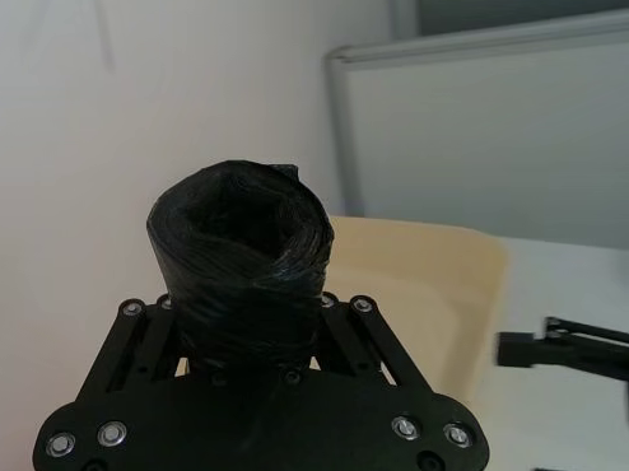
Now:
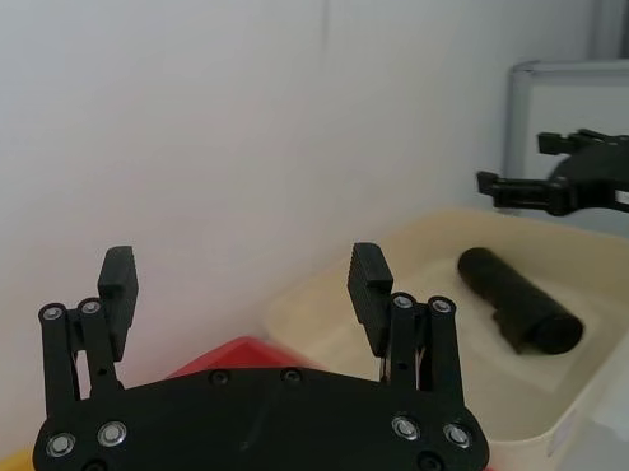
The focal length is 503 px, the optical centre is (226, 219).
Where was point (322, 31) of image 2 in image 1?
[104, 46]
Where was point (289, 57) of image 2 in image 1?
[66, 84]
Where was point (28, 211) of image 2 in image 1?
out of view
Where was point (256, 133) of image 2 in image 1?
[41, 181]
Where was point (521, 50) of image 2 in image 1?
[331, 36]
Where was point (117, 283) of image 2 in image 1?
moved
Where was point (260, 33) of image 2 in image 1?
[17, 61]
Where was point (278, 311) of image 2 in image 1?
hidden
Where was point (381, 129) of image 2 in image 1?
[200, 143]
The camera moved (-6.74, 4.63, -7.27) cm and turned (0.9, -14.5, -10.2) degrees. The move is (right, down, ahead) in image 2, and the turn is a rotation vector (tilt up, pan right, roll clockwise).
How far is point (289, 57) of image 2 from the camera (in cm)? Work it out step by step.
Same point in image 1: (66, 84)
Lens distortion: small
Without the rotation = (66, 84) rotated by (-0.9, 14.5, 10.2) degrees = (222, 84)
Parallax in x = 222 - 289 = -67 px
Pixels from centre = 222 - 226 = -4 px
Depth = (focal length × move right - pixels from centre × move ahead) / parallax = (503 × (-6.74) - (-4) × (-7.27)) / (-67) = (-3390.22 - 29.08) / (-67) = -3419.3 / (-67) = 51.0 cm
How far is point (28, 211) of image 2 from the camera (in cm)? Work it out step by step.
Same point in image 1: out of view, so can't triangulate
Depth by eye ≈ 37.3 cm
